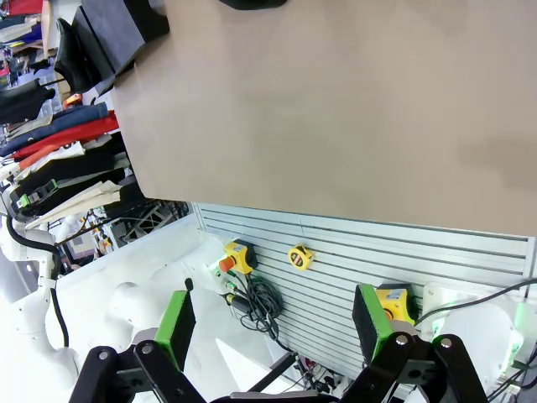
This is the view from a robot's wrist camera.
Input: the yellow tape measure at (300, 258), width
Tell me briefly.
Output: Roughly 60 millimeters.
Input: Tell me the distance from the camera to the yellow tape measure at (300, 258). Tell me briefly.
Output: Somewhere near 712 millimeters.
